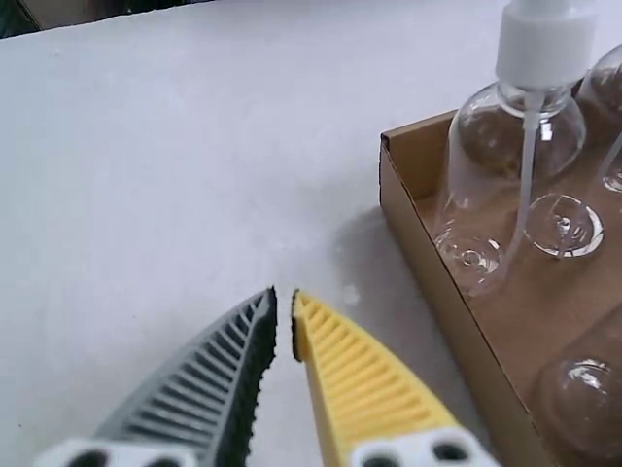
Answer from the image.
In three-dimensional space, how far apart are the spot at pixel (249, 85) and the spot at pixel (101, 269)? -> That's roughly 163 mm.
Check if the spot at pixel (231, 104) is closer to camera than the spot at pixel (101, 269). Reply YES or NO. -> NO
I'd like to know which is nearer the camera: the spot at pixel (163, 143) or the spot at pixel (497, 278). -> The spot at pixel (497, 278).
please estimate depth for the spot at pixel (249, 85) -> 315 mm, roughly.
